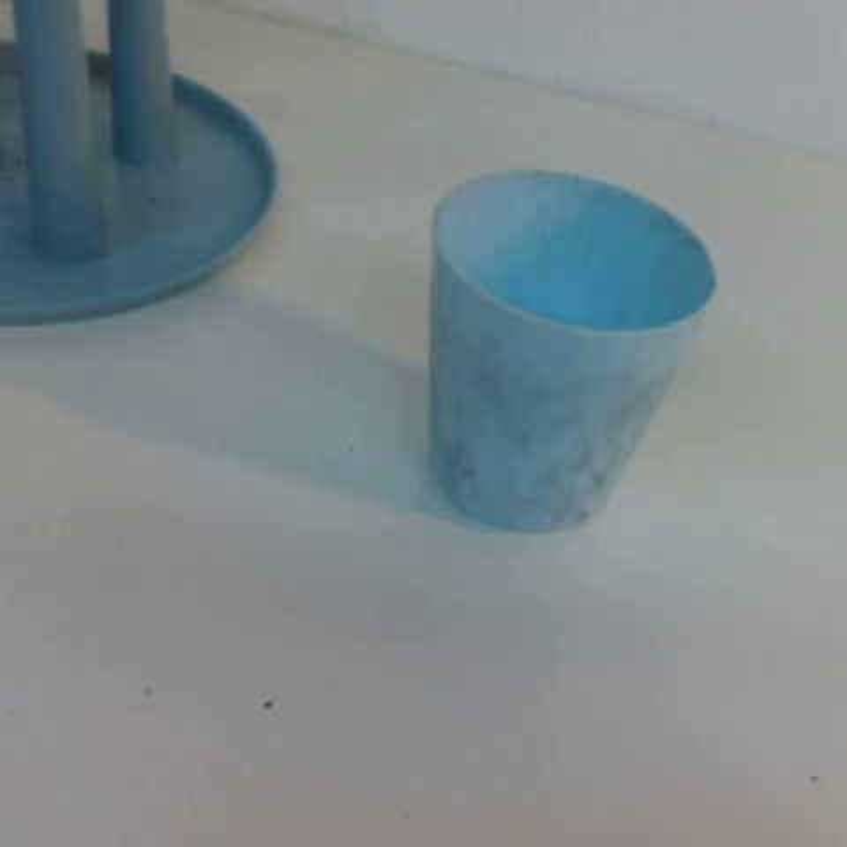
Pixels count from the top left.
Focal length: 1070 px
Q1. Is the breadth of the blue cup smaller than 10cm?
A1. Yes

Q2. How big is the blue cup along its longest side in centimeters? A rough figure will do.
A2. Roughly 10cm

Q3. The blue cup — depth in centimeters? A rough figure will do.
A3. Roughly 26cm

